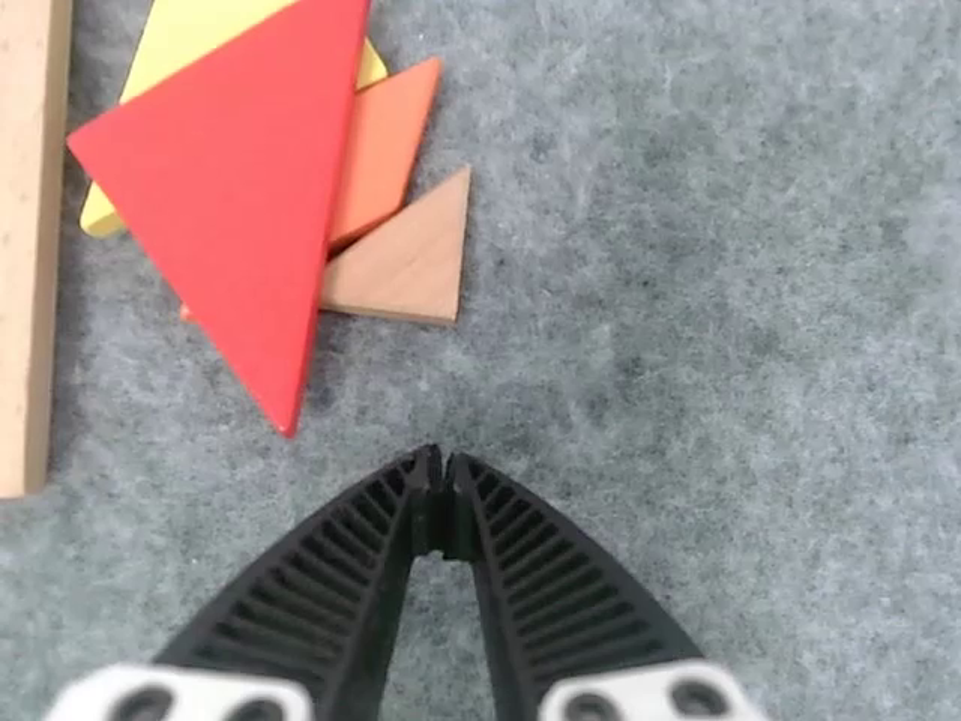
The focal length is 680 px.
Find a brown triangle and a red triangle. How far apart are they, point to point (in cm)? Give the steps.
Brown triangle: at (398, 271), depth ≈ 13.2 cm
Red triangle: at (228, 143), depth ≈ 12.5 cm
Offset in the image plane ≈ 3.7 cm
Depth offset = 13.2 − 12.5 = 0.7 cm
Distance = √(offset in the image plane² + depth offset²) = √(3.7² + 0.7²) = 3.8 cm
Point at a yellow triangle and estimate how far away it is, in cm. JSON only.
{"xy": [185, 29], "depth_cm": 13.4}
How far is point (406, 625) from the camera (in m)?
0.13
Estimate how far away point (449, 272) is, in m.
0.13
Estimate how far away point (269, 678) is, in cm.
7.6
